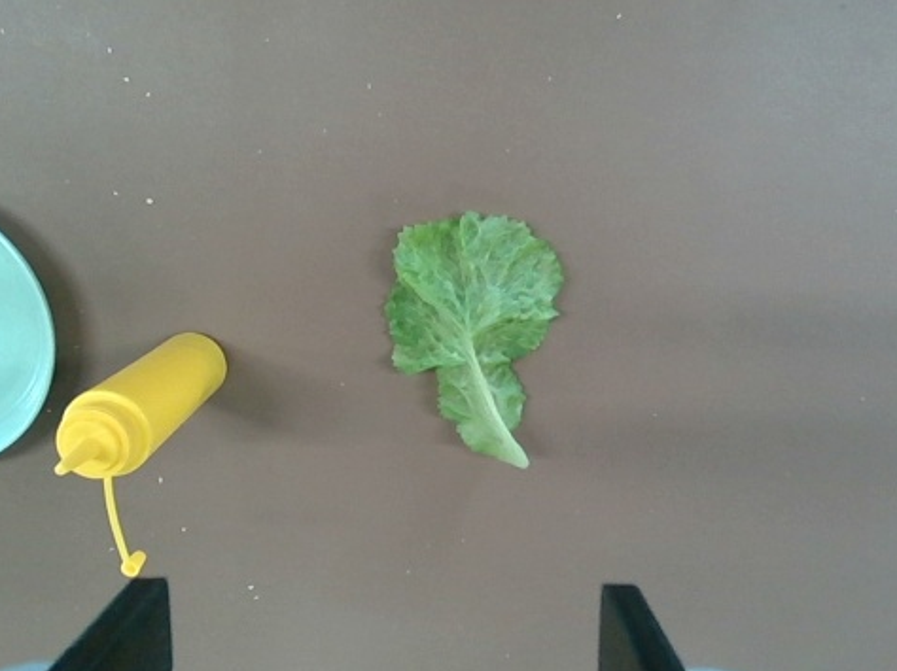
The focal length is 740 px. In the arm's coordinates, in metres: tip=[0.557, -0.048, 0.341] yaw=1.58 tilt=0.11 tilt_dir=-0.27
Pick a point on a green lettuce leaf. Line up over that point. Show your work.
Green lettuce leaf: pixel (470, 310)
Spot straight below the gripper: (433, 313)
Offset right in the picture ≈ 0.024 m
Offset up in the picture ≈ 0.003 m
Picture right, in the arm's axes = (cos(yaw), sin(yaw)) = (cos(1.58), sin(1.58)) = (-0.009, 1.000)
Picture up, in the arm's axes = (-sin(yaw), cos(yaw)) = (-1.000, -0.009)
Move = offset right × picture right + offset up × picture up = 0.024 × (-0.009, 1.000) + 0.003 × (-1.000, -0.009) = (-0.003, 0.024) m
New position = tip + move = (0.557, -0.048) + (-0.003, 0.024) = (0.554, -0.024) m
Distance to move = √((-0.003)² + 0.024²) = 0.024 m
Lined up before the move (within 0.02 m)? 0.024 ≥ 0.02, so no
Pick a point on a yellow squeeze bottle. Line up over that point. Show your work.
Yellow squeeze bottle: pixel (118, 420)
Spot straight below the gripper: (433, 313)
Offset right in the picture ≈ -0.155 m
Offset up in the picture ≈ -0.027 m
Picture right, in the arm's axes = (cos(yaw), sin(yaw)) = (cos(1.58), sin(1.58)) = (-0.009, 1.000)
Picture up, in the arm's axes = (-sin(yaw), cos(yaw)) = (-1.000, -0.009)
Move = offset right × picture right + offset up × picture up = -0.155 × (-0.009, 1.000) + (-0.027) × (-1.000, -0.009) = (0.028, -0.155) m
New position = tip + move = (0.557, -0.048) + (0.028, -0.155) = (0.585, -0.203) m
Distance to move = √(0.028² + (-0.155)²) = 0.158 m
Lined up before the move (within 0.02 m)? 0.158 ≥ 0.02, so no
